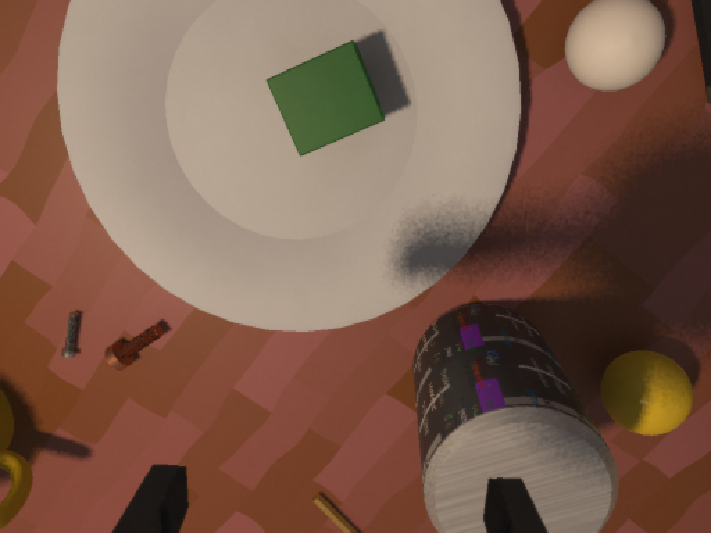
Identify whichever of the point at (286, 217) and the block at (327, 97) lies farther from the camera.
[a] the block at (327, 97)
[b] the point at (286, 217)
b
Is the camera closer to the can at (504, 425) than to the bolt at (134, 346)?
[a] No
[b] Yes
b
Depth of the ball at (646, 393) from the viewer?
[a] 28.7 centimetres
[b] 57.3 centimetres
a
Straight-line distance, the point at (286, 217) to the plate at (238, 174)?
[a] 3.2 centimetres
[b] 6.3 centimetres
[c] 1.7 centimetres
a
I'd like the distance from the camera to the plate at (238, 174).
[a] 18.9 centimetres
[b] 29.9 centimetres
b
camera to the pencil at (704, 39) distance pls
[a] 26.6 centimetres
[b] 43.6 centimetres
a
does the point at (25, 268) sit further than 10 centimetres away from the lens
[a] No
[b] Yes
b
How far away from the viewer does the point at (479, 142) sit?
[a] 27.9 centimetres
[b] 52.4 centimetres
a
